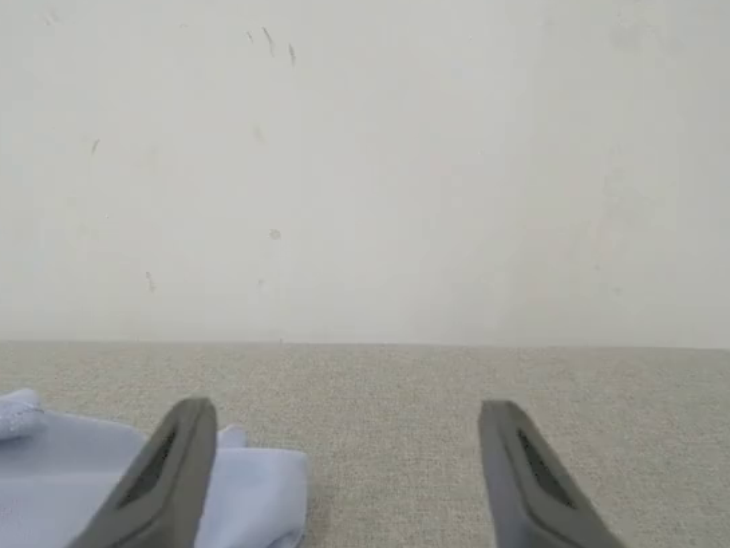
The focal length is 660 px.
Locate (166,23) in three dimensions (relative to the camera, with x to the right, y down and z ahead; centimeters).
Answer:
(-16.0, -20.0, 54.4)

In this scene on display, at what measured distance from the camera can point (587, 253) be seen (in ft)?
1.98

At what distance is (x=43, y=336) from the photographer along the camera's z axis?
663 mm

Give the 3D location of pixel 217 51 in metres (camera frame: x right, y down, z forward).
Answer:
(-0.120, -0.180, 0.551)

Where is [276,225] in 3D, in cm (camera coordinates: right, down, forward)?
(-8.1, -4.3, 60.6)

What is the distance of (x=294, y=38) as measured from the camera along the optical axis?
21.43 inches

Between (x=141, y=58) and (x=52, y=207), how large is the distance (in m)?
0.16

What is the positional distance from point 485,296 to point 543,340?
7.4 cm

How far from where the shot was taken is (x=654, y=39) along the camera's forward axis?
0.53 metres

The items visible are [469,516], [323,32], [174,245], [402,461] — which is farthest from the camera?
[174,245]

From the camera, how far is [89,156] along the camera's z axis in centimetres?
58.8

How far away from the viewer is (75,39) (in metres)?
0.55

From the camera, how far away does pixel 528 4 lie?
529 mm

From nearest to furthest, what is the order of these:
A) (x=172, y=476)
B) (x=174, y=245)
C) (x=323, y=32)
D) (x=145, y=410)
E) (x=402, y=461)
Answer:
(x=172, y=476) → (x=402, y=461) → (x=145, y=410) → (x=323, y=32) → (x=174, y=245)

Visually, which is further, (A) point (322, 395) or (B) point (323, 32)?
(B) point (323, 32)

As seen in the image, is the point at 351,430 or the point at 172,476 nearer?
the point at 172,476

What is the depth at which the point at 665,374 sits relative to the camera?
17.54 inches

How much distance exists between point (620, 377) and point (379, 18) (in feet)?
1.07

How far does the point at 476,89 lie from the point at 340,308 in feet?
0.76

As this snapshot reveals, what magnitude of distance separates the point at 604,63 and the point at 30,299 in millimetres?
566

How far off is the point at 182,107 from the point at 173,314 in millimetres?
199

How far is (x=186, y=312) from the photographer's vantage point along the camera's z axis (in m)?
0.65

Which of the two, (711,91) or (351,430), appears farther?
(711,91)
